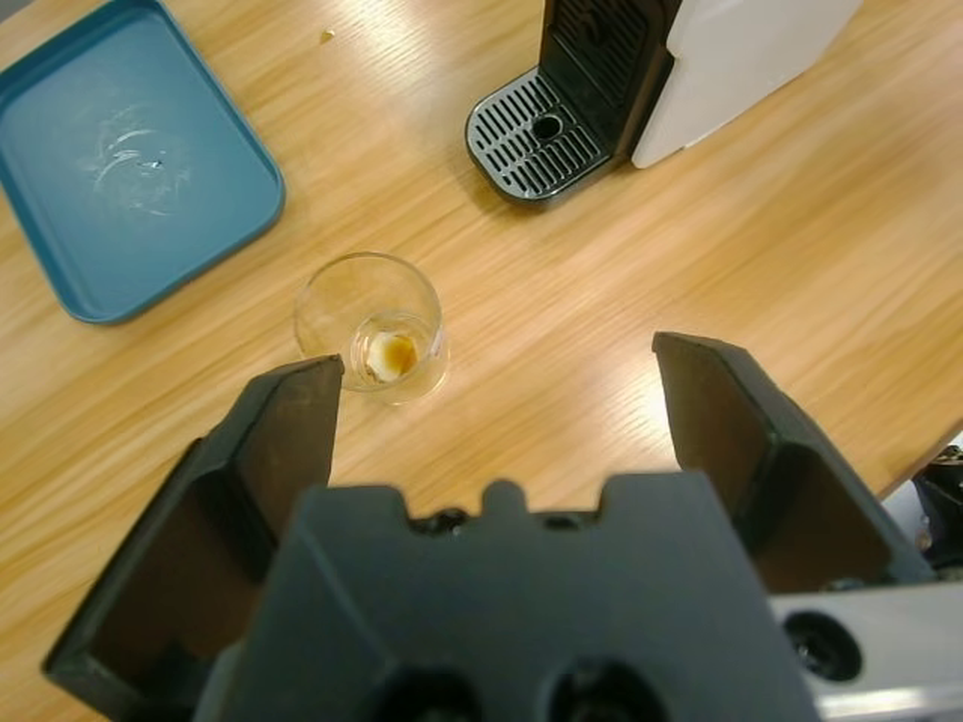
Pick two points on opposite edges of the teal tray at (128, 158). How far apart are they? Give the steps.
Real size ≈ 17.0 cm
Opposite edges: (22, 224), (223, 92)
Apparent size = √((223 − 22)² + (224 − 92)²) = 240 px
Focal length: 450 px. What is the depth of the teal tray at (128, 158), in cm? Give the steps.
Depth = focal length × real size ÷ apparent size = 450 × 17.0 ÷ 240 = 31.9 cm
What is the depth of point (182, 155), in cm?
31.5
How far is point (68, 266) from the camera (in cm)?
30.4
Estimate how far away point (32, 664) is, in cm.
26.8
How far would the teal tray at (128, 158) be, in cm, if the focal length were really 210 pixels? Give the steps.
Depth = focal length × real size ÷ apparent size = 210 × 17.0 ÷ 240 = 14.9 cm
